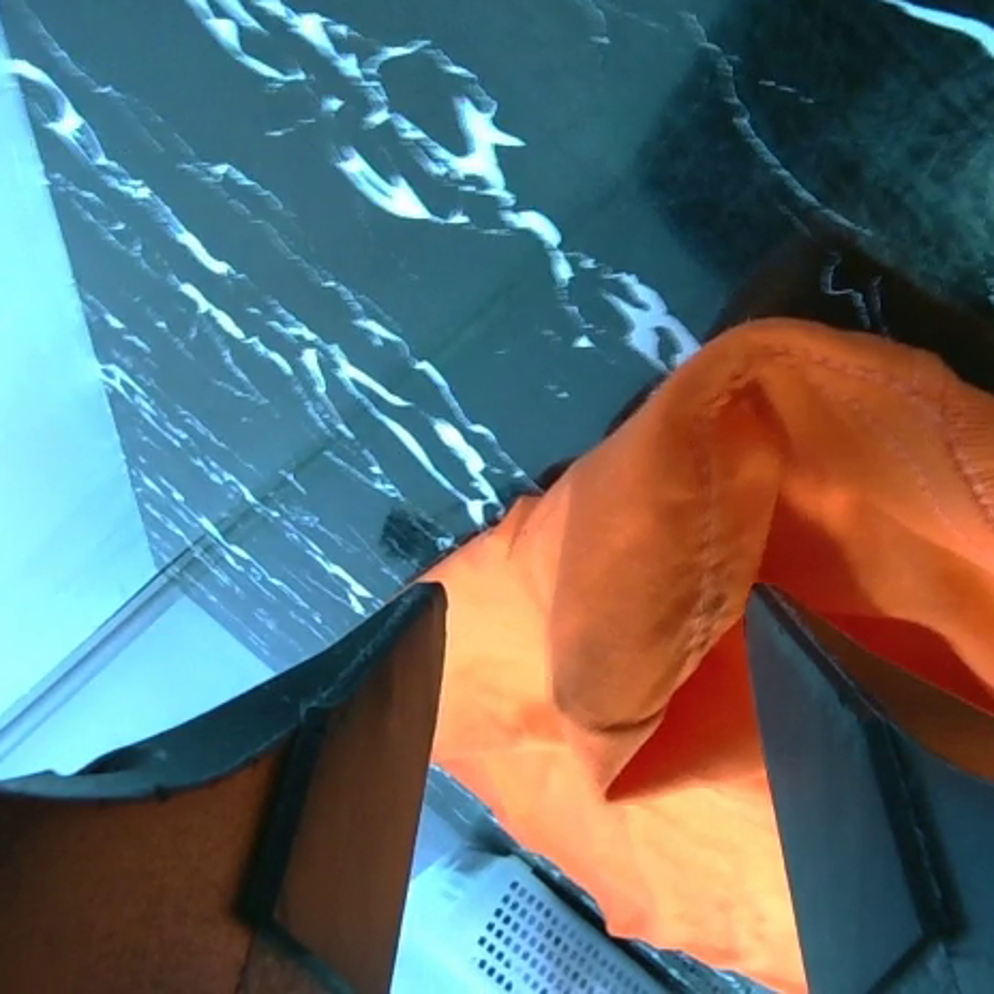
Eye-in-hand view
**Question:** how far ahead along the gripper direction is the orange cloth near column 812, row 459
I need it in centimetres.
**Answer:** 2.1 centimetres

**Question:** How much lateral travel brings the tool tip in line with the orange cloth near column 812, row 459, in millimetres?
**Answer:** Right 40 millimetres

